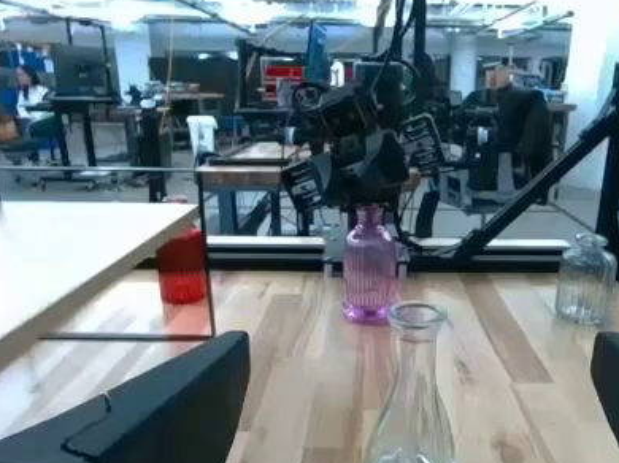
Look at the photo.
[request] Tell me the actual length of the pink vase. Use mm. Roughly is fine.
[reply] Approx. 134 mm
[request] What's the camera depth reading for the pink vase, in mm? Roughly is fine.
[reply] Approx. 576 mm
[request] How wide is the pink vase, so I know how far to open the claw, in mm? Roughly is fine.
[reply] Approx. 60 mm
